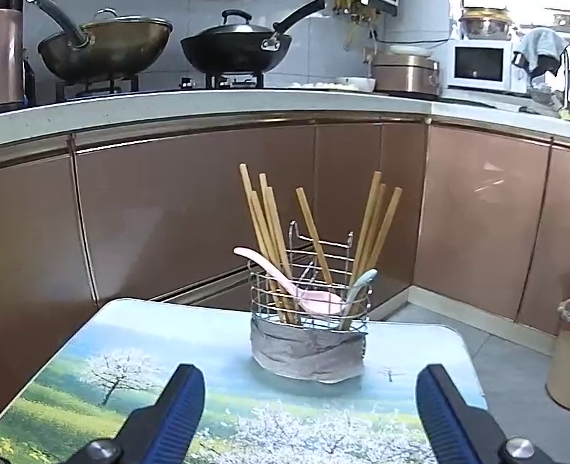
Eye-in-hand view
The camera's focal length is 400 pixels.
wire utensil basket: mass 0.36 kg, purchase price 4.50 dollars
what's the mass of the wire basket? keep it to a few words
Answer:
0.36 kg
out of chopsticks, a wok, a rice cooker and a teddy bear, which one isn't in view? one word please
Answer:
teddy
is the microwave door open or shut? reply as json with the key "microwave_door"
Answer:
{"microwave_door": "shut"}
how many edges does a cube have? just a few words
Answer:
twelve edges
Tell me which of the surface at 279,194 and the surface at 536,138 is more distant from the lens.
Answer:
I'd go with the surface at 536,138.
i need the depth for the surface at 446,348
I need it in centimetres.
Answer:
The depth is 52.2 cm.
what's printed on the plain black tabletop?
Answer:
it's not plain black, it shows blossoming trees and grass
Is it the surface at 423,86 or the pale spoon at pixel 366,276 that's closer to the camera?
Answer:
That's the pale spoon at pixel 366,276.
